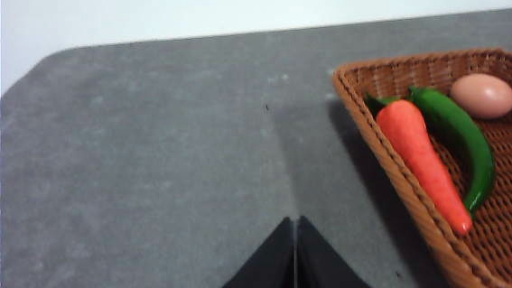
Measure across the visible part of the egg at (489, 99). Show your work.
Actual size ≈ 5.5 cm
Opposite edges: (463, 76), (506, 114)
Size in the image = sqrt((506 - 463)^2 + (114 - 76)^2) = 57 px
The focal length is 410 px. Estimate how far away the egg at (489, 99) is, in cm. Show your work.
Distance = focal length * actual size / size in the image = 410 * 5.5 / 57 = 39.6 cm
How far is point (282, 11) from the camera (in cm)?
73.7
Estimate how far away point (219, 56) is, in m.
0.650
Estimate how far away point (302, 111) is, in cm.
48.1
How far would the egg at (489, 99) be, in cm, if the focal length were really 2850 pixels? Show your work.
Distance = focal length * actual size / size in the image = 2850 * 5.5 / 57 = 275.0 cm
